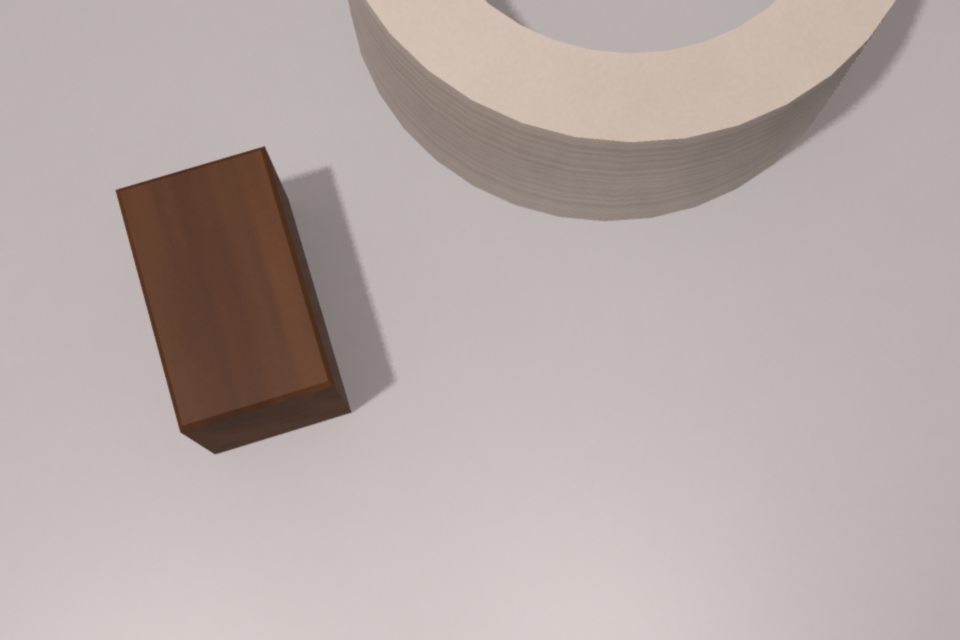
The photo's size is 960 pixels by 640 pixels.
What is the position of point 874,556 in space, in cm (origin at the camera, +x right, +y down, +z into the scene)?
(7.7, 4.6, 27.0)

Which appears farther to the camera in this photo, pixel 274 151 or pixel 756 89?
pixel 274 151

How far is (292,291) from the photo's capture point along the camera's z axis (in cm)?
24.5

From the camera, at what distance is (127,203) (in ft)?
0.816

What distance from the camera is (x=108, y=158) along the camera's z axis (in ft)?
0.941

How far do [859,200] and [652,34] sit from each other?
55 mm

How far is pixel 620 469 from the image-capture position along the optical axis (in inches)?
10.76

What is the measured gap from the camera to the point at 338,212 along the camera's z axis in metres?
0.284

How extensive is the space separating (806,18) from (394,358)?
0.334ft

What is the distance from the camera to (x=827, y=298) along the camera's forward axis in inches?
11.05

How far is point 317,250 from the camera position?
0.283 metres

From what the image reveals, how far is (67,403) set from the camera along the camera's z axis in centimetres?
27.6

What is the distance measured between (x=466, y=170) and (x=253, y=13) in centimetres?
5.9

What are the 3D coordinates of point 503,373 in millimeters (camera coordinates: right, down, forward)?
(5, 11, 277)

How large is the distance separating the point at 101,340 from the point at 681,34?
135 mm

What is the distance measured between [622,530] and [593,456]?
0.051 feet

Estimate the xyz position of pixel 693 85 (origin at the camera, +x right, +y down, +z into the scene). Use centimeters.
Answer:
(3.7, -4.0, 23.9)

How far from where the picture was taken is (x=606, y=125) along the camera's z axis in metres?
0.238

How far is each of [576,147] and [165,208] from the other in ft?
0.243
